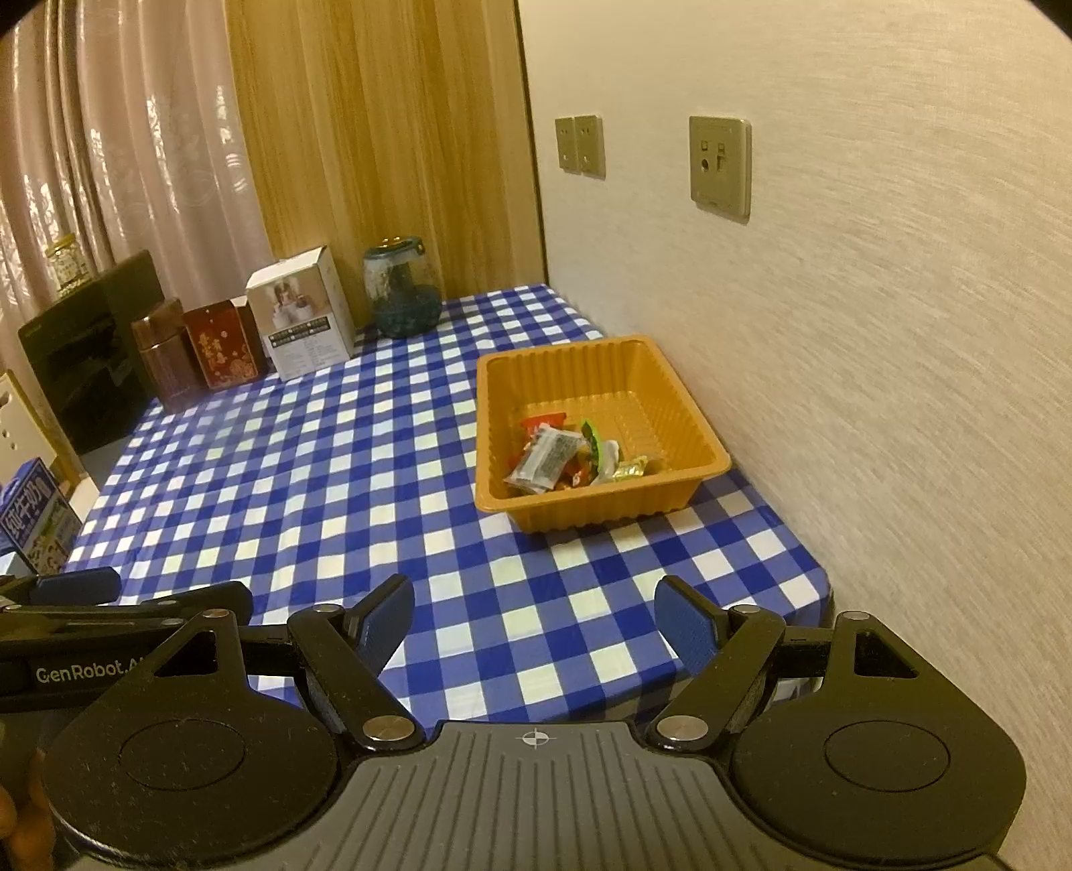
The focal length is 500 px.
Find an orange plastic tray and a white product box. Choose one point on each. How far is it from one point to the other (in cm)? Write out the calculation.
Orange plastic tray: pixel (623, 385), depth ≈ 61.6 cm
White product box: pixel (295, 297), depth ≈ 70.9 cm
Difference across the image ≈ 52.1 cm
Depth difference = 70.9 - 61.6 = 9.3 cm
Total distance = √(difference across the image² + depth difference²) = √(52.1² + 9.3²) = 52.9 cm
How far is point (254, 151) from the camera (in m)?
0.648
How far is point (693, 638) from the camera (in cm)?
10.1
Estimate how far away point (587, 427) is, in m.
0.510
